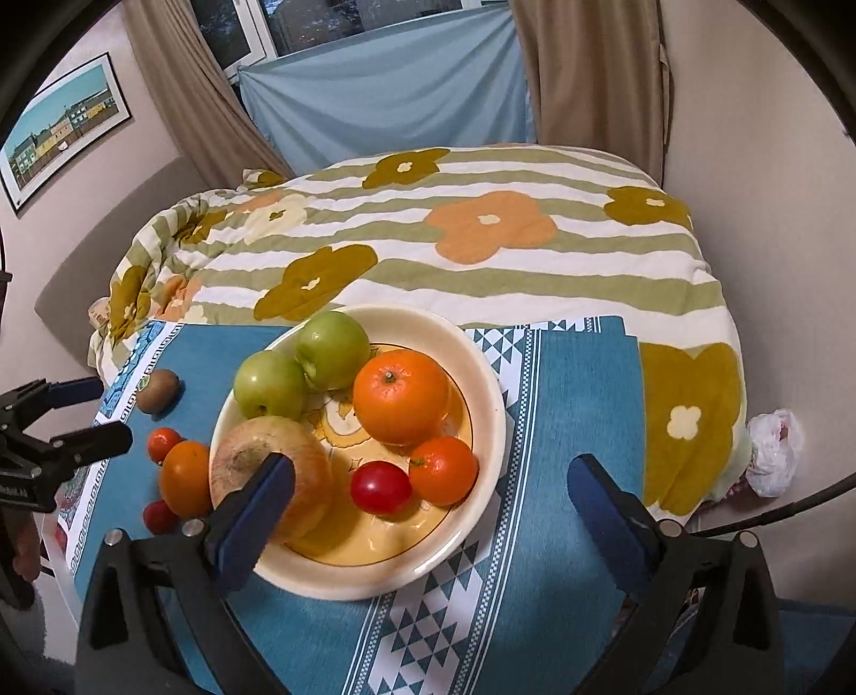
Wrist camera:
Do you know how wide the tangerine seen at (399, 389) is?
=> About 5.5 cm.
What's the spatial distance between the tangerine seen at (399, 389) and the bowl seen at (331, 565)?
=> About 11.2 cm.
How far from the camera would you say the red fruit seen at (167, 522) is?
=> About 18.4 cm.
